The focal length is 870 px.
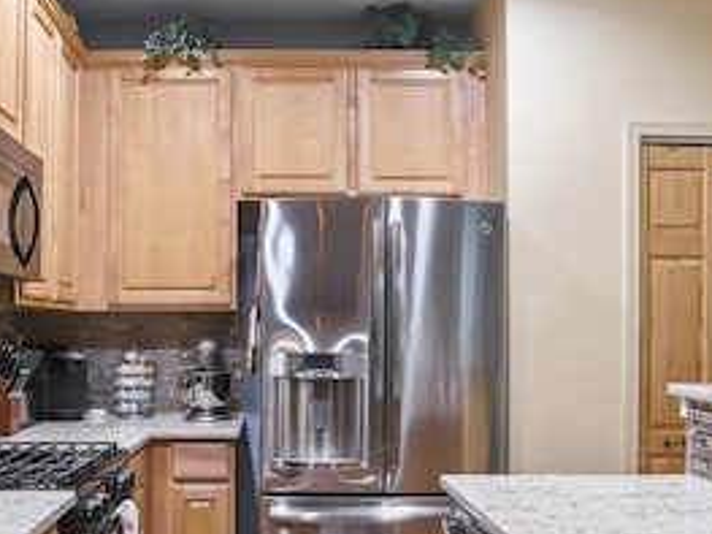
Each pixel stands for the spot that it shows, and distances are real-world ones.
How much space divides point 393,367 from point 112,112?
162 centimetres

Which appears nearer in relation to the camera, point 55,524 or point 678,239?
point 55,524

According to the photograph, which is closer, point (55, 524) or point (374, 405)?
point (55, 524)

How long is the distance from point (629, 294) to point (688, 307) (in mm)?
243

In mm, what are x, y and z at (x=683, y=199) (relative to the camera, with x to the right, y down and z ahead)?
(1246, -250, 3503)

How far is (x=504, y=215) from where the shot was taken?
11.1 feet

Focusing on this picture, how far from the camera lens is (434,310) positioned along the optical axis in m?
3.23

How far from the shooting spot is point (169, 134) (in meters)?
3.65

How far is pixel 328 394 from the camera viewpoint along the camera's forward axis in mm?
3175

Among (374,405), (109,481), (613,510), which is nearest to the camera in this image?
(613,510)

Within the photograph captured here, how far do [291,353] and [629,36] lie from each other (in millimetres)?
1784

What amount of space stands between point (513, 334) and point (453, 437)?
472 millimetres

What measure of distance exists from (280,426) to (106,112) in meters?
1.54

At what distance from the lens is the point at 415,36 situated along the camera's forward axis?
3.84 meters

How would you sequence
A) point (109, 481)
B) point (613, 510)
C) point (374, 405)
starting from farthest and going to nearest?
point (374, 405)
point (109, 481)
point (613, 510)

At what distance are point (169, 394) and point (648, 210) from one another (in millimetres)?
2184

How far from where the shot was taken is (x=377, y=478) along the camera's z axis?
3152mm

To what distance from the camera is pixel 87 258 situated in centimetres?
359

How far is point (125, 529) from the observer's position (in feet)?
7.87

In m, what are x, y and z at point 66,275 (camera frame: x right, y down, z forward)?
(-1.15, 0.03, 3.32)

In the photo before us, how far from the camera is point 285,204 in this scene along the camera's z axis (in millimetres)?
3203

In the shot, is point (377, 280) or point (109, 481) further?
point (377, 280)

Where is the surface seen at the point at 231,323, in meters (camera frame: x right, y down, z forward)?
(-0.59, 0.27, 3.98)
